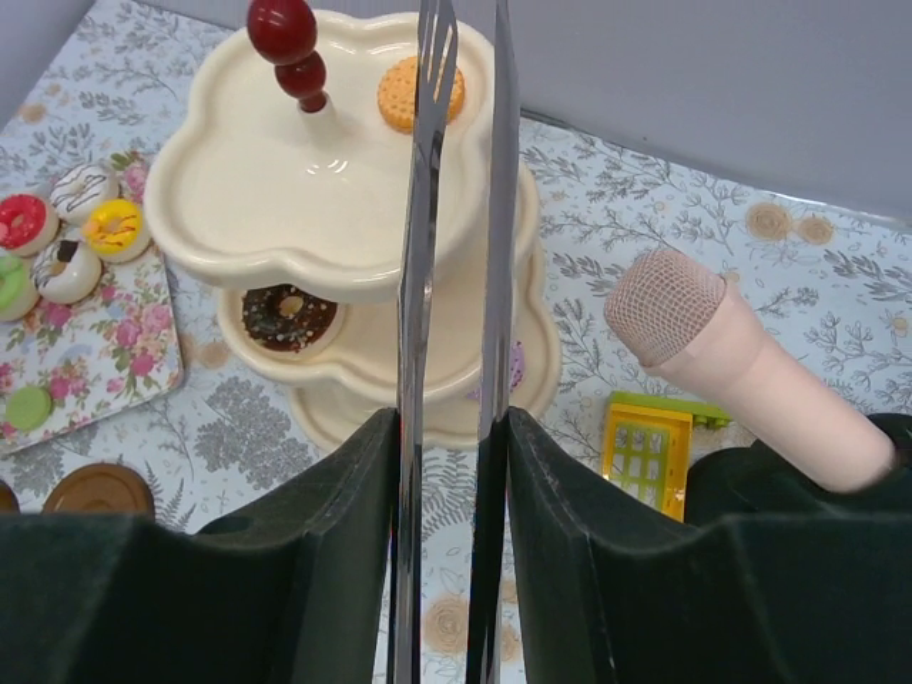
After a 100 millimeters push forward along its pointing axis, is the end effector still shy of the pink toy microphone @ (694, 335)? -> no
In the direction the gripper is pointing, how far off is the chocolate donut @ (287, 319) (millimeters)? -> 167 millimeters forward.
lateral offset of the chocolate donut @ (287, 319) from the gripper fingers (millimeters)? -> Best guess: 110 millimeters left.
is the pink toy microphone @ (694, 335) more right than the gripper fingers -> yes
